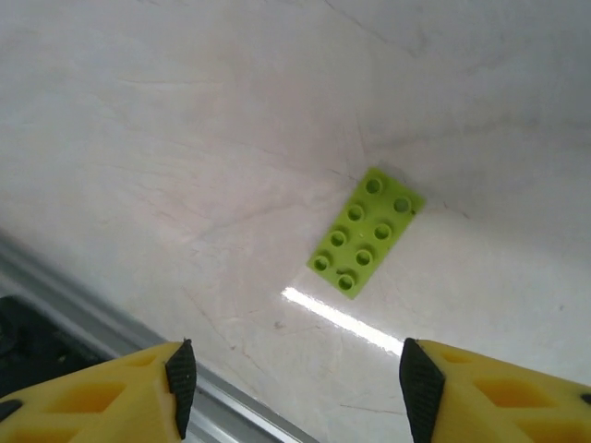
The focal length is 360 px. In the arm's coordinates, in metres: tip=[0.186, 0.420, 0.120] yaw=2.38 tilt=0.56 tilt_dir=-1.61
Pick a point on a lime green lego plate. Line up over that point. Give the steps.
Lime green lego plate: pixel (363, 233)
Going straight down, the gripper lands at: (370, 281)
Error right in the image ≈ -0.003 m
Error up in the image ≈ 0.025 m
Image right, in the arm's axes = (cos(yaw), sin(yaw)) = (cos(2.38), sin(2.38)) = (-0.724, 0.690)
Image up, in the arm's axes = (-sin(yaw), cos(yaw)) = (-0.690, -0.724)
Move = error right × image right + error up × image up = -0.003 × (-0.724, 0.690) + 0.025 × (-0.690, -0.724) = (-0.015, -0.020) m
Goal = tip + move = (0.186, 0.420) + (-0.015, -0.020) = (0.171, 0.400) m
Length of the move = √((-0.015)² + (-0.020)²) = 0.025 m
Lined up before the move (within 0.02 m)? 0.025 ≥ 0.02, so no
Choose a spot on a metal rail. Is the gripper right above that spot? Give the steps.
Metal rail: pixel (111, 318)
Going straight down, the gripper lands at: (370, 281)
Error right in the image ≈ -0.199 m
Error up in the image ≈ -0.046 m
Image right, in the arm's axes = (cos(yaw), sin(yaw)) = (cos(2.38), sin(2.38)) = (-0.724, 0.690)
Image up, in the arm's axes = (-sin(yaw), cos(yaw)) = (-0.690, -0.724)
Move = error right × image right + error up × image up = -0.199 × (-0.724, 0.690) + (-0.046) × (-0.690, -0.724) = (0.176, -0.104) m
Goal = tip + move = (0.186, 0.420) + (0.176, -0.104) = (0.362, 0.316) m
Length of the move = √(0.176² + (-0.104)²) = 0.204 m
Lined up (within 0.02 m)? 0.204 ≥ 0.02, so no
